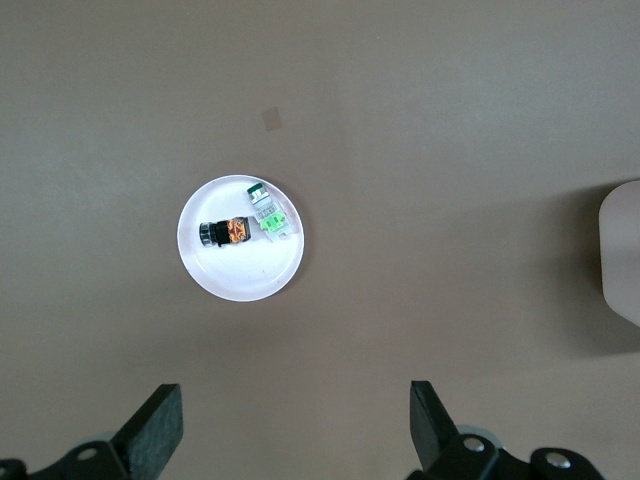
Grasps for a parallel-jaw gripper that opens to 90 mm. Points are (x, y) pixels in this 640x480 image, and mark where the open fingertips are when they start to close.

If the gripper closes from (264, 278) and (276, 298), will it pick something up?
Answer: Yes

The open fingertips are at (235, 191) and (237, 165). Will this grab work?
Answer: Yes

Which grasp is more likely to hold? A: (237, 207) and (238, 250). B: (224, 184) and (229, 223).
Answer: A

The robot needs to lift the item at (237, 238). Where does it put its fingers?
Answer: [[224, 212], [231, 250]]

